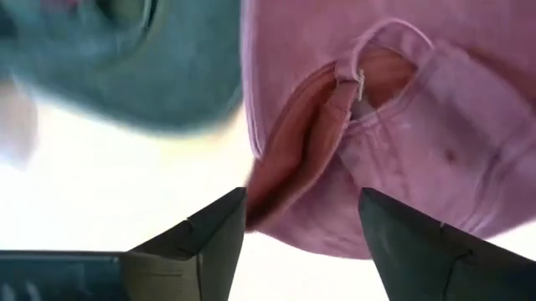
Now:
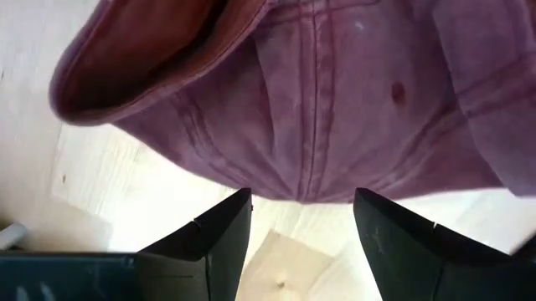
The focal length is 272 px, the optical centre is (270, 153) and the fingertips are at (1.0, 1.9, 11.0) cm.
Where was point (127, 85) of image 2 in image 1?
[264, 202]
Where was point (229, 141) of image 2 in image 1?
[335, 223]
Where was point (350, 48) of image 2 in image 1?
[404, 140]
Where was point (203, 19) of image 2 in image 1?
[298, 147]
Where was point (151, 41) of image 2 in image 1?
[274, 171]
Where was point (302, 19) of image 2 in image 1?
[365, 131]
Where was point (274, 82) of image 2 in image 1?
[357, 173]
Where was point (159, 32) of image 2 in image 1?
[277, 164]
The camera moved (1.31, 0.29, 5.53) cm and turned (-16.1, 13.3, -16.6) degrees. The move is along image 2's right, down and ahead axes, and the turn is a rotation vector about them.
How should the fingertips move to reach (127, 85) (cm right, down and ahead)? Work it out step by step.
Match in image 1: (264, 202)
Lens distortion: small
With the camera's turn undone = (264, 202) rotated by (16.1, -13.3, 16.6) degrees = (197, 113)
Shift in x = 197 - 127 = 70 px
Pixels from centre = 197 - 270 = -73 px
Depth = (focal length * move right - pixels from centre * move ahead) / shift = (272 * 1.31 - (-73) * 5.53) / 70 = (356.32 - (-403.69)) / 70 = 760.01 / 70 = 10.9 cm
Right of the camera = (x - centre x) * depth / focal length = (127 - 270) * 10.9 / 272 = -5.7 cm
Down from the camera = (y - centre y) * depth / focal length = (85 - 153) * 10.9 / 272 = -2.7 cm
Offset = (right, down, depth) - fingertips = (-5.7, -2.7, 10.9) - (1.0, 1.9, 11.0) = (-6.7, -4.6, -0.1) cm
Between the fingers? no
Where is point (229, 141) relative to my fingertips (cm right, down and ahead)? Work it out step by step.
Match in image 1: (335, 223)
Lens distortion: small
With the camera's turn undone = (335, 223) rotated by (16.1, -13.3, 16.6) degrees = (259, 151)
Shift in x = 259 - 229 = 30 px
Pixels from centre = 259 - 270 = -11 px
Depth = (focal length * move right - pixels from centre * move ahead) / shift = (272 * 1.31 - (-11) * 5.53) / 30 = (356.32 - (-60.83)) / 30 = 417.15 / 30 = 13.9 cm
Right of the camera = (x - centre x) * depth / focal length = (229 - 270) * 13.9 / 272 = -2.1 cm
Down from the camera = (y - centre y) * depth / focal length = (141 - 153) * 13.9 / 272 = -0.6 cm
Offset = (right, down, depth) - fingertips = (-2.1, -0.6, 13.9) - (1.0, 1.9, 11.0) = (-3.1, -2.5, 2.9) cm
Between the fingers? no
